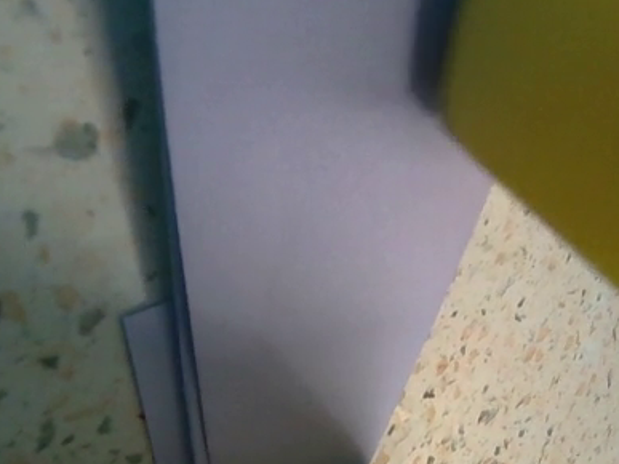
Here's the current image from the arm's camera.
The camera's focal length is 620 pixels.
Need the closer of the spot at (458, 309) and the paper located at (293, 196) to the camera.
The paper located at (293, 196) is closest.
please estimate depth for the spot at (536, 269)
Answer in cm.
Around 11.1 centimeters.
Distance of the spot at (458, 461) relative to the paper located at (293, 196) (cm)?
Around 7.1 centimeters, point to point.
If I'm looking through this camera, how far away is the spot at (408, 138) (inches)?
I'd estimate 2.7 inches.
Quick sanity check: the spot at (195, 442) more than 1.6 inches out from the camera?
yes
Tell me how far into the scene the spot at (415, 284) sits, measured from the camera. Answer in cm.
8.1 centimeters, roughly.
